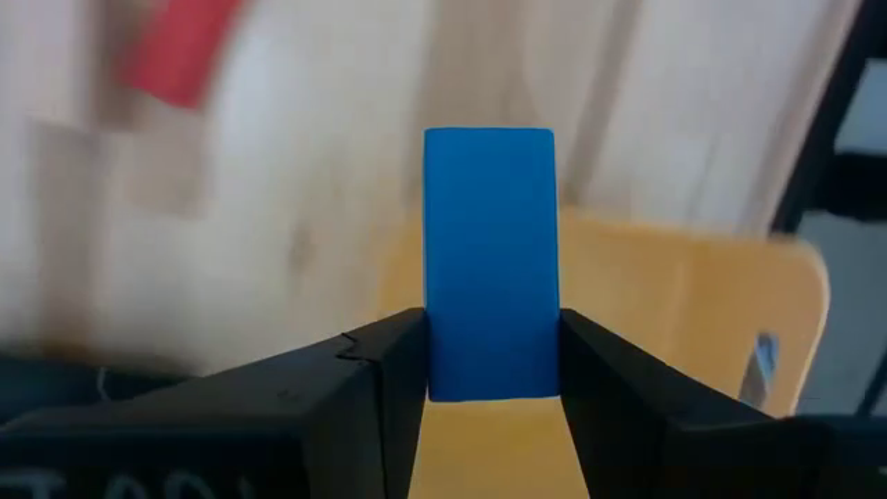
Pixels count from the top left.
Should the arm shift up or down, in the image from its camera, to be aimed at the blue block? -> Up
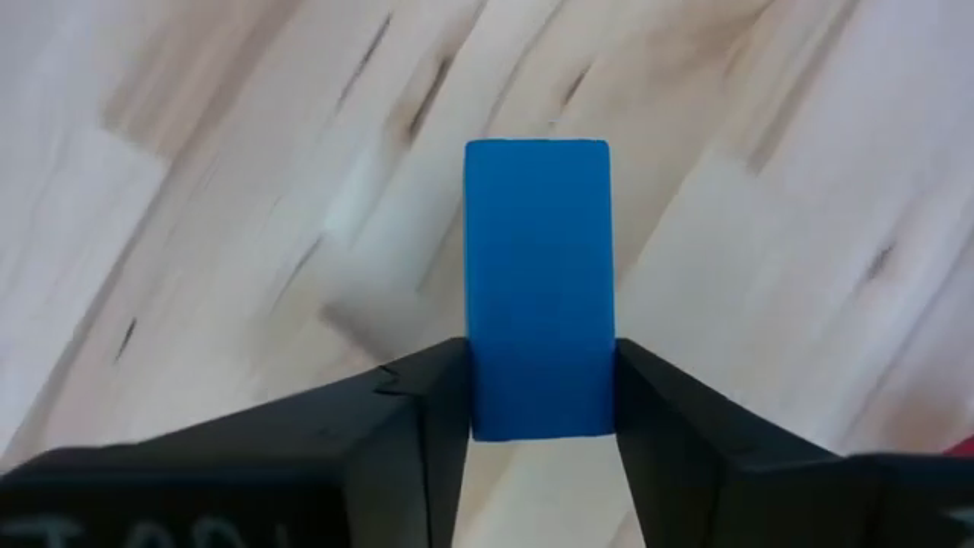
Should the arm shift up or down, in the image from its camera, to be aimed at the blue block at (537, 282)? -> Up
